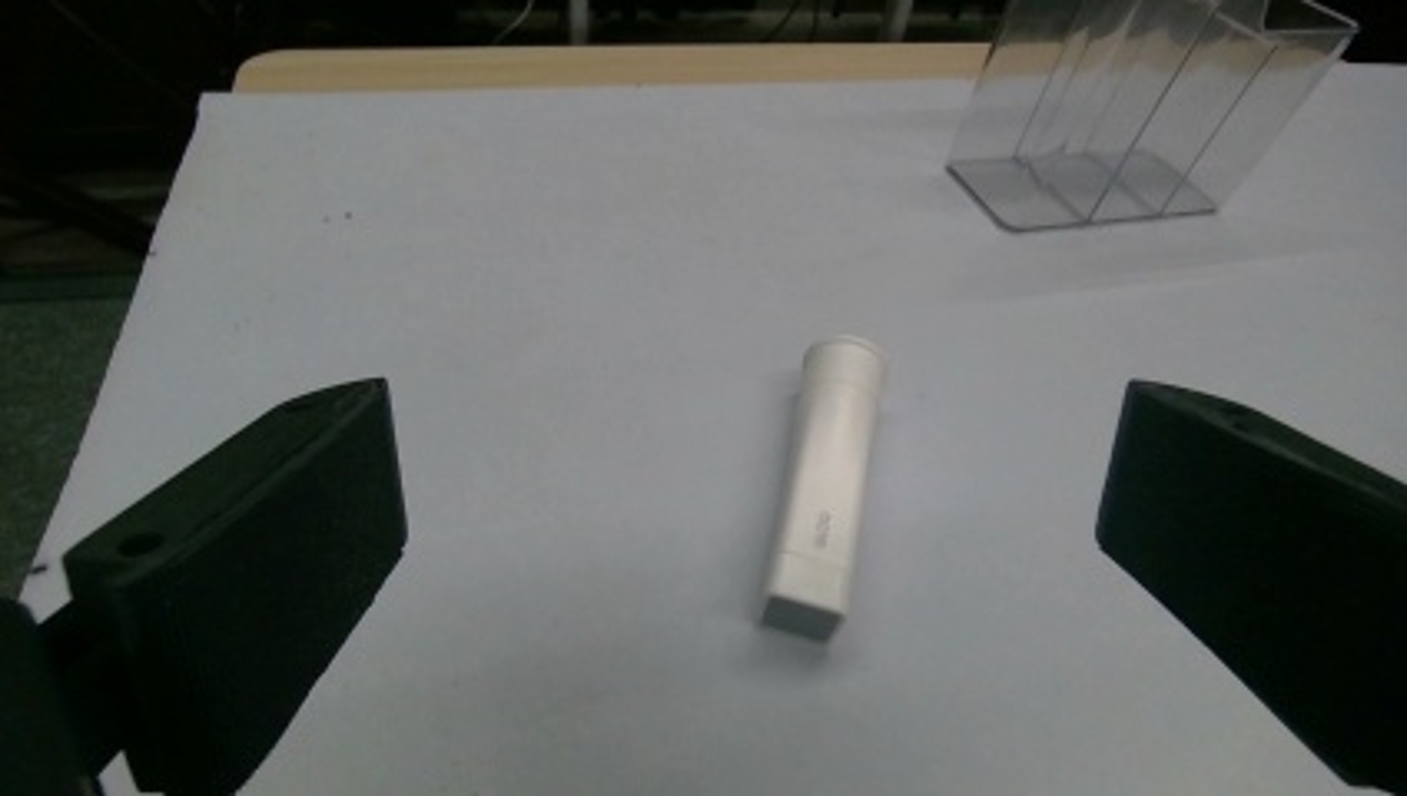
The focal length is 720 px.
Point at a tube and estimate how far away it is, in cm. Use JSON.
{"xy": [824, 485], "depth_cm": 18.6}
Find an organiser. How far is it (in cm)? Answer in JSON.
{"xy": [1146, 111], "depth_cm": 28.6}
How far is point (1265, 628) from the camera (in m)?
0.074
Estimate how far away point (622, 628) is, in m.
0.175
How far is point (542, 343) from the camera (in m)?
0.236
